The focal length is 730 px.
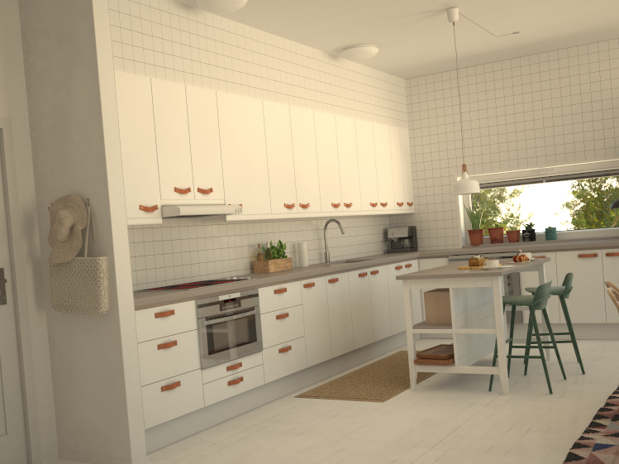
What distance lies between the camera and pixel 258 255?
6.13 meters

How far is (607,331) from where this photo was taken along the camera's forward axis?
22.8 ft

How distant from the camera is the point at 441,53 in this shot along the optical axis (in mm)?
7311

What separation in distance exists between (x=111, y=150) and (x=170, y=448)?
1.81m

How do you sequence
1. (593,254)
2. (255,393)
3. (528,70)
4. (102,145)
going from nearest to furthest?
1. (102,145)
2. (255,393)
3. (593,254)
4. (528,70)

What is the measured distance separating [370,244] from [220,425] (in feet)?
12.2

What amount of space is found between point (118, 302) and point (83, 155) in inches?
33.6

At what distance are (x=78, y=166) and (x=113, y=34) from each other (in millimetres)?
947

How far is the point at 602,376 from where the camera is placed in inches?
214

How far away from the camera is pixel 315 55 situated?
6.71 meters

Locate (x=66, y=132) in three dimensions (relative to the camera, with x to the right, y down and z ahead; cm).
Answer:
(-139, -57, 420)

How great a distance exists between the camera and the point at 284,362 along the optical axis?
5514mm

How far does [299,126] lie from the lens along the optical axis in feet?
20.9

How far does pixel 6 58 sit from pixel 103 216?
3.67 ft

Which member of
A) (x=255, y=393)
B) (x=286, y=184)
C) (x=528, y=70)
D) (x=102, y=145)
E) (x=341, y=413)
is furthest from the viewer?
(x=528, y=70)

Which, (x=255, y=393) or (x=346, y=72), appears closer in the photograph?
(x=255, y=393)

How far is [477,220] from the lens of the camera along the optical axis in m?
8.06

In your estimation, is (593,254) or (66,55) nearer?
(66,55)

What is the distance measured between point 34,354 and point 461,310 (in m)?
2.98

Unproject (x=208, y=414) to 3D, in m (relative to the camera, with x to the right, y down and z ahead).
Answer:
(-0.67, 1.21, 4.80)

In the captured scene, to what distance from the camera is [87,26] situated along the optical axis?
407 centimetres

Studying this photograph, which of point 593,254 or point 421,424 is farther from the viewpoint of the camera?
point 593,254

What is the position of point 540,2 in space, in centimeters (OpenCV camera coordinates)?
(181, -181, 584)
